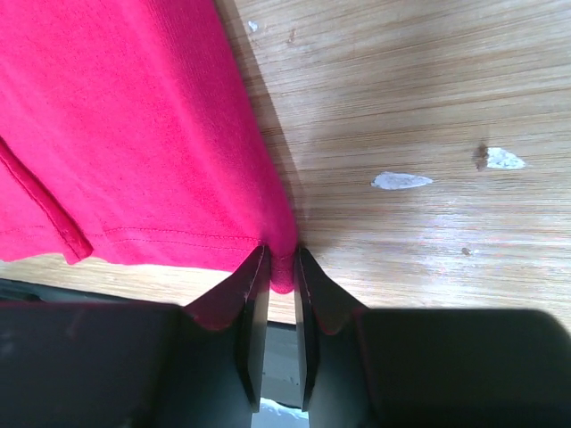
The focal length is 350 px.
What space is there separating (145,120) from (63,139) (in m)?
0.047

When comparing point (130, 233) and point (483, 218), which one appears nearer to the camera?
point (483, 218)

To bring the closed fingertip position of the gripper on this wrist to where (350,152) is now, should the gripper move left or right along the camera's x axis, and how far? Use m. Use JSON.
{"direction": "right", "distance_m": 0.022}

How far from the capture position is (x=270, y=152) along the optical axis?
11.9 cm

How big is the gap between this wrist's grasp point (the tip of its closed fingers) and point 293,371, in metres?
0.115

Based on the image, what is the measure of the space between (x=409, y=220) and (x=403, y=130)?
0.110ft

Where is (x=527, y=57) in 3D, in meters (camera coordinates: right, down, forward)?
(0.053, -0.034, 0.075)

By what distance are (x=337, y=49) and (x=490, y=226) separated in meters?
0.070

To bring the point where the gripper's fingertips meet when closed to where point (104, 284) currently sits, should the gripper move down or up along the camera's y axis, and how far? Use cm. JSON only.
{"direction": "down", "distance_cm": 3.5}

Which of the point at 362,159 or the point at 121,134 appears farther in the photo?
the point at 121,134

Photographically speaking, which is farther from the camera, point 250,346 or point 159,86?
point 159,86

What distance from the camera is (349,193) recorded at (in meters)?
0.119

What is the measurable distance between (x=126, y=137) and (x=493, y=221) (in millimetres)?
132

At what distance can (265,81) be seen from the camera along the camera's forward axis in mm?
102

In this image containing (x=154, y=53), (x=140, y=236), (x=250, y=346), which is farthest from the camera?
(x=140, y=236)

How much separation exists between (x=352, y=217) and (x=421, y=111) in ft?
0.149

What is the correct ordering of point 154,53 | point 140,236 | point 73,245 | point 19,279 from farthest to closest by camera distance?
point 19,279 → point 73,245 → point 140,236 → point 154,53

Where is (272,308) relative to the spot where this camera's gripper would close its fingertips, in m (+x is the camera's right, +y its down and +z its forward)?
(-0.005, 0.033, 0.040)

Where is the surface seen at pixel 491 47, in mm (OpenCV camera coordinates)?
(45, -37, 76)

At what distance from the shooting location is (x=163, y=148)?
0.130 meters

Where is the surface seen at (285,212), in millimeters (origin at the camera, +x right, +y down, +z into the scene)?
(0, 0, 131)

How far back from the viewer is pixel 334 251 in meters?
0.141

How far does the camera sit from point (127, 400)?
0.098 feet

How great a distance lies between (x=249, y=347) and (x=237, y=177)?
0.062 meters

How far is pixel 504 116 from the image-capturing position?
0.085 meters

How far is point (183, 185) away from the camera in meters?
0.140

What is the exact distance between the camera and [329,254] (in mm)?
143
